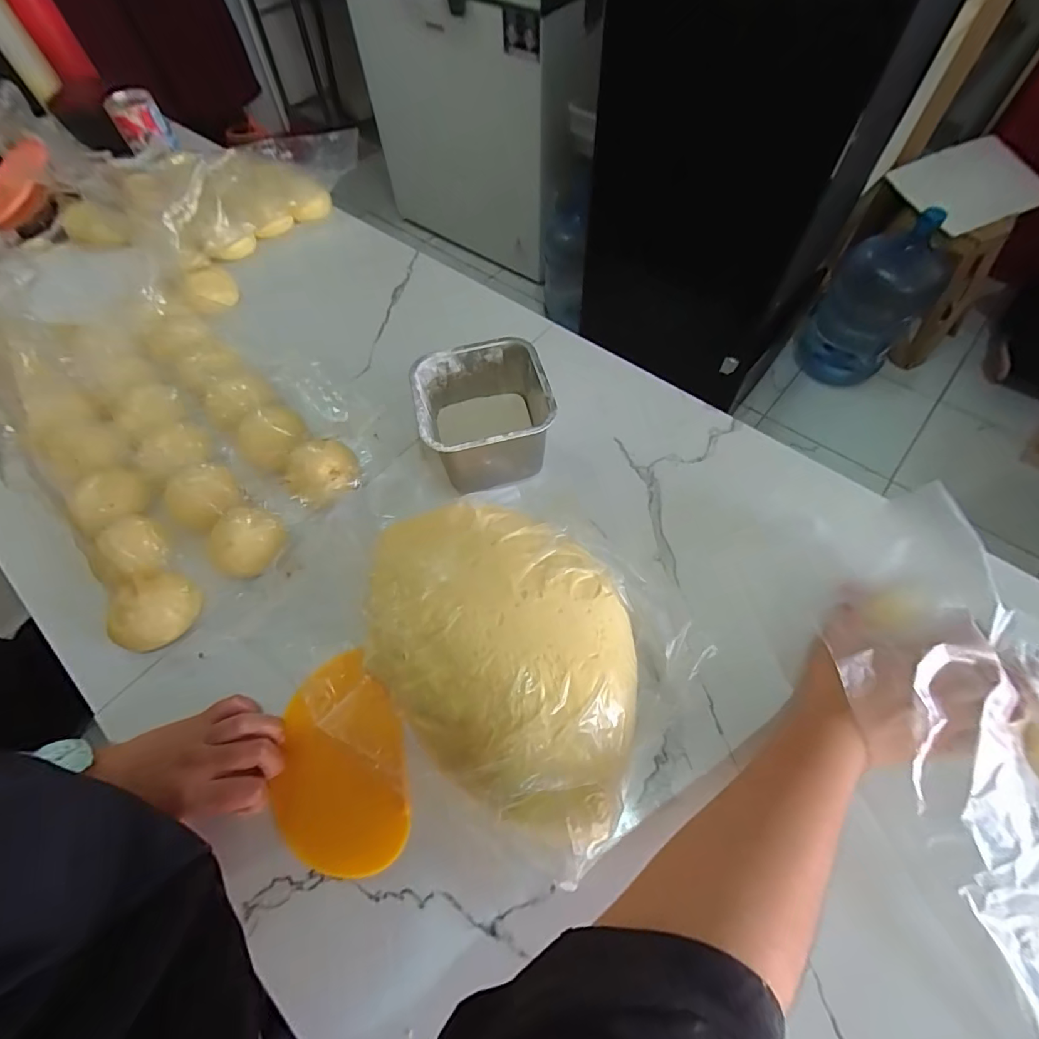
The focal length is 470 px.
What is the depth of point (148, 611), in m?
0.383
